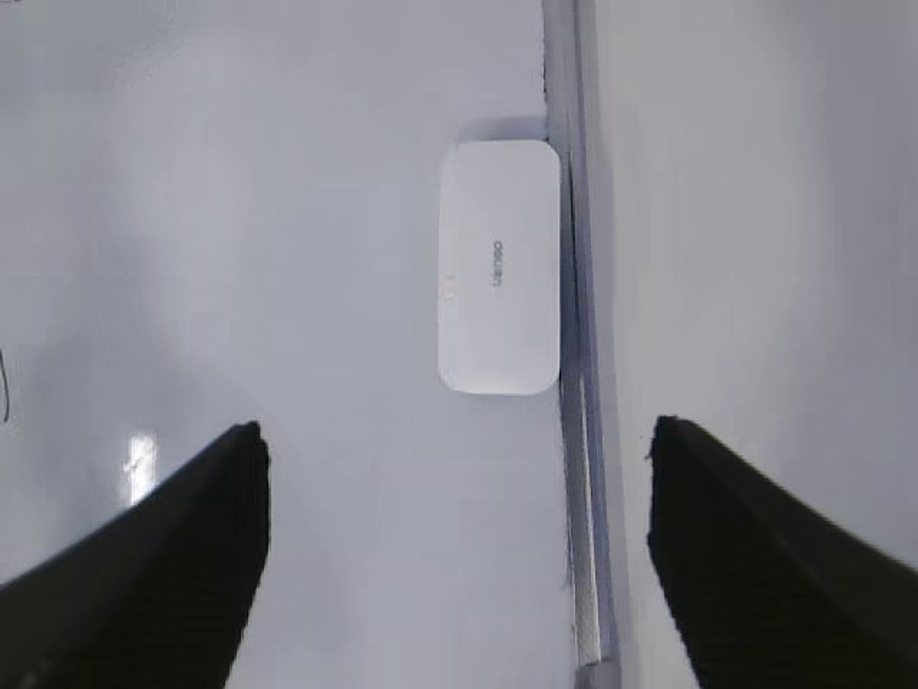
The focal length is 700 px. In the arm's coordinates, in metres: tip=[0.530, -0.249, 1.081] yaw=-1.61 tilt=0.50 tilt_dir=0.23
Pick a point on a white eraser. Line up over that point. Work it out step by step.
White eraser: at (498, 305)
Going straight down, the gripper lands at: (514, 393)
Offset right in the image ≈ -0.007 m
Offset up in the image ≈ 0.045 m
Image right, in the arm's axes = (cos(yaw), sin(yaw)) = (cos(-1.61), sin(-1.61)) = (-0.039, -0.999)
Image up, in the arm's axes = (-sin(yaw), cos(yaw)) = (0.999, -0.039)
Move = offset right · image right + offset up · image up = -0.007 · (-0.039, -0.999) + 0.045 · (0.999, -0.039) = (0.045, 0.005) m
Goal = tip + move = (0.530, -0.249) + (0.045, 0.005) = (0.575, -0.244) m
Distance to move = √(0.045² + 0.005²) = 0.045 m
Lined up to begin with (within 0.02 m)? 0.045 ≥ 0.02, so no
